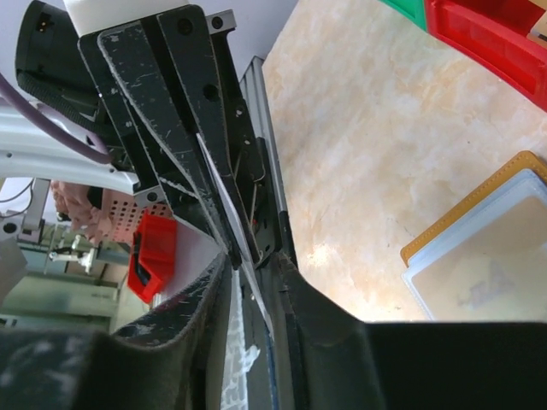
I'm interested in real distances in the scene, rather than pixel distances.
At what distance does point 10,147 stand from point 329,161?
33.0 centimetres

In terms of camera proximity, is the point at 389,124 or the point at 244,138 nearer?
the point at 244,138

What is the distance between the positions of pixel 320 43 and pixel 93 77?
357 millimetres

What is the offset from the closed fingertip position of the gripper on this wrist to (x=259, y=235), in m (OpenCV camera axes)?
(-0.009, 0.017, 0.319)

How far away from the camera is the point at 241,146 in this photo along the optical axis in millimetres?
208

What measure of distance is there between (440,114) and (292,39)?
340mm

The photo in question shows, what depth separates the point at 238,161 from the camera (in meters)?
0.205

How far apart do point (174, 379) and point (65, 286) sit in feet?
14.333

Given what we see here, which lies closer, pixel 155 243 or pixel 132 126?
pixel 132 126

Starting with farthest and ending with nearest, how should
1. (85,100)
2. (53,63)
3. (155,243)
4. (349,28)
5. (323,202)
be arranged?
(155,243) → (349,28) → (323,202) → (85,100) → (53,63)

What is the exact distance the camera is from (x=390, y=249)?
0.942ft

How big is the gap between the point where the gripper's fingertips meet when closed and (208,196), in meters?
0.035

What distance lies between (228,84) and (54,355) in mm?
191

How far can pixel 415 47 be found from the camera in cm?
31.4

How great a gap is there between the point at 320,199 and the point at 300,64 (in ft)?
0.725

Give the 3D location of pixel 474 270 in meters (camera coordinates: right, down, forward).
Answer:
(0.113, 0.037, 0.209)

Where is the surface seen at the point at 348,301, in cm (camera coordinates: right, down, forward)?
(6.3, 8.2, 31.5)

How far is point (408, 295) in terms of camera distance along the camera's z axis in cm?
26.2

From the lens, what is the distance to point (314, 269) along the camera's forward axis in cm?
36.7

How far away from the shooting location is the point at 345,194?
0.351 metres

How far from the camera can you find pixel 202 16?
6.73 inches

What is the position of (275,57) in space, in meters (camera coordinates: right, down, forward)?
(0.003, -0.236, 0.592)

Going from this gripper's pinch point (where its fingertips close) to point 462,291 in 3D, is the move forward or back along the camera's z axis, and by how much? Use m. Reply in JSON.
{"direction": "forward", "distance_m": 0.067}

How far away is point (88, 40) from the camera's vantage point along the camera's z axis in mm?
169

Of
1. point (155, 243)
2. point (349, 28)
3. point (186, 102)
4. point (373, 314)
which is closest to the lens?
point (186, 102)

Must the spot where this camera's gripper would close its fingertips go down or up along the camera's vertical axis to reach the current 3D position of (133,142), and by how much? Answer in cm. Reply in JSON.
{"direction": "up", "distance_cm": 5.6}

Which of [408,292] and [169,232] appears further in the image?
[169,232]
